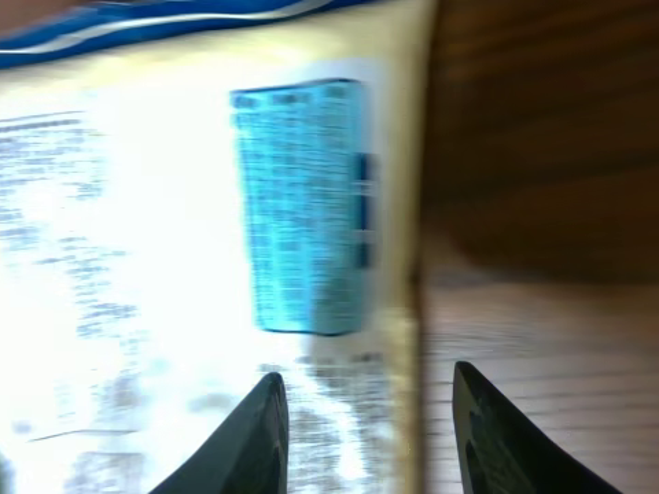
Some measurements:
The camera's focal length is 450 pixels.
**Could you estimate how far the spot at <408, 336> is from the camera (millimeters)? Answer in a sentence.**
From where the picture was taken, the spot at <408, 336> is about 130 mm away.

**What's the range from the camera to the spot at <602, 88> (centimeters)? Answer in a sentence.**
From the viewpoint of this photo, the spot at <602, 88> is 10.6 cm away.

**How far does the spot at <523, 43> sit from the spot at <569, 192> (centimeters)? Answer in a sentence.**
The Euclidean distance from the spot at <569, 192> to the spot at <523, 43> measures 4.0 cm.

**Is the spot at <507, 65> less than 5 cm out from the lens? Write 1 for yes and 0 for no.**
0

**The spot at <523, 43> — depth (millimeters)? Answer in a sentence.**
The range from the camera to the spot at <523, 43> is 111 mm.

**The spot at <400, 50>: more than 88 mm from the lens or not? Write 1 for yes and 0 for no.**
1

